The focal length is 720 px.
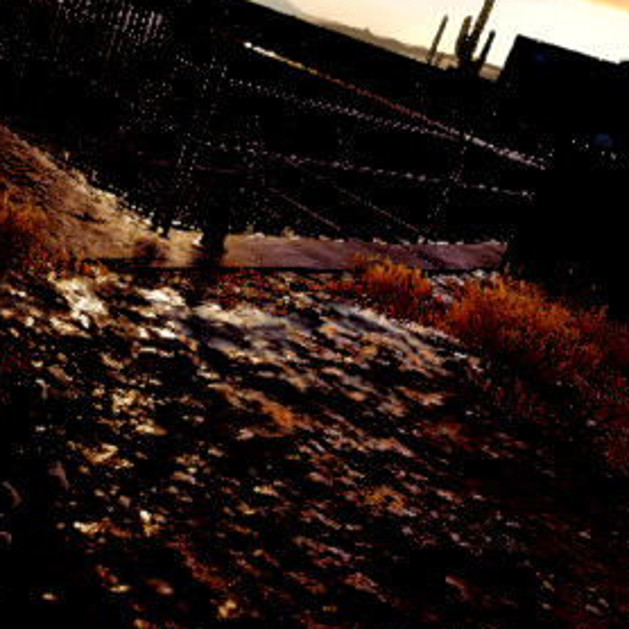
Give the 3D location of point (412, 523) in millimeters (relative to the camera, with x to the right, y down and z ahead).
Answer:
(408, 890, 3422)

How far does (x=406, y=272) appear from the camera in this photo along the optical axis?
6.90 metres

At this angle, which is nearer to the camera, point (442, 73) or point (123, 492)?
point (123, 492)

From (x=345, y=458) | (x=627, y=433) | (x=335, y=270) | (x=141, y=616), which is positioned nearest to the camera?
(x=141, y=616)

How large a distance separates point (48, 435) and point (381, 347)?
265 centimetres

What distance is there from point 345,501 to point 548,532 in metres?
1.12

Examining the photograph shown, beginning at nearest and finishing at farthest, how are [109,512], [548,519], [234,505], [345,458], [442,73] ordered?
[109,512], [234,505], [345,458], [548,519], [442,73]

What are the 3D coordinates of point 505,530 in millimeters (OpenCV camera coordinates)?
(844, 950, 3592)

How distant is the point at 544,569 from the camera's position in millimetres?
3537

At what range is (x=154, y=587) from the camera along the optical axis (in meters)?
2.48

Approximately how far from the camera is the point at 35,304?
11.9ft

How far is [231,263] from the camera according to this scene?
17.8 feet

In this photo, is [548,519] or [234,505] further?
[548,519]

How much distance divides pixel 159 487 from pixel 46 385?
0.65 m

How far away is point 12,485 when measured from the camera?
2599mm

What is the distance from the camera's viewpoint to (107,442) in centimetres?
302

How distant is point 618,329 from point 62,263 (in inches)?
223

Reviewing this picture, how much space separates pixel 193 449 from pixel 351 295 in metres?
2.93

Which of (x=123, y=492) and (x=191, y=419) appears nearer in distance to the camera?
(x=123, y=492)

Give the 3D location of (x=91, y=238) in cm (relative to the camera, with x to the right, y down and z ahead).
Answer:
(-155, -53, 484)

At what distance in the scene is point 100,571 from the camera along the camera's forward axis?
244cm

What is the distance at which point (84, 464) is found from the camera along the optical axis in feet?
9.35

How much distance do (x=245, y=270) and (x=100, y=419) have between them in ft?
8.37
